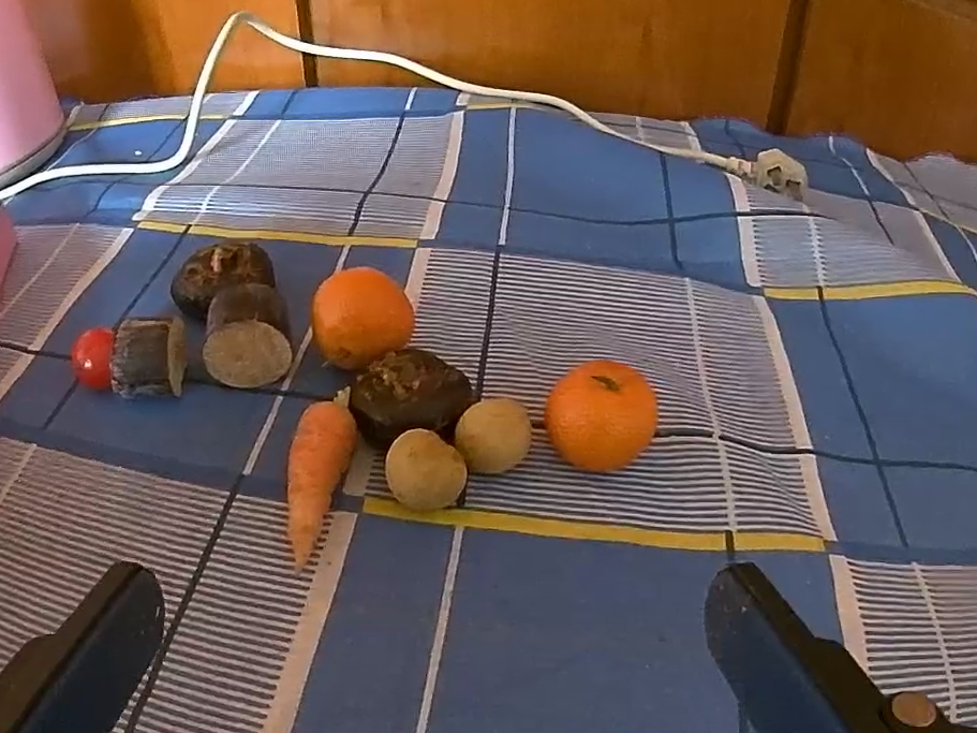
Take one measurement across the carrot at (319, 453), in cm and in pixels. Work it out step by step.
Real span ≈ 5.0 cm
Edge pixels: (290, 542), (337, 402)
Apparent span = √((337 − 290)² + (542 − 402)²) = 148 px
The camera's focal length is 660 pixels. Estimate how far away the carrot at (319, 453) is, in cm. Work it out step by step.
Distance from the camera = focal length × real span ÷ apparent span = 660 × 5.0 ÷ 148 = 22.3 cm
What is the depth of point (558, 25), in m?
0.449
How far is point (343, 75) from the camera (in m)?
0.503
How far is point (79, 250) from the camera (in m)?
0.334
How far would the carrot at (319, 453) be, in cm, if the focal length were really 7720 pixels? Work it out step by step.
Distance from the camera = focal length × real span ÷ apparent span = 7720 × 5.0 ÷ 148 = 260.8 cm
